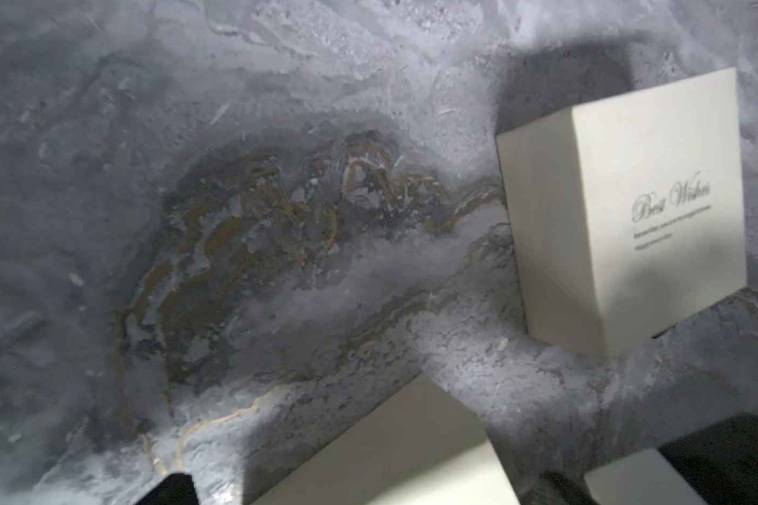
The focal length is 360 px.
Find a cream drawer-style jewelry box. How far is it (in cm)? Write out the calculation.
Position in the image: (624, 189)
Edges: (614, 96), (654, 334)
Apparent size = √((654 - 614)² + (334 - 96)²) = 241 px
True size ≈ 7.7 cm
Distance from the camera = focal length × true size / apparent size = 360 × 7.7 / 241 = 11.5 cm
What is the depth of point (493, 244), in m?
0.146
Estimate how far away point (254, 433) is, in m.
0.122
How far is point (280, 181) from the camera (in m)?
0.117
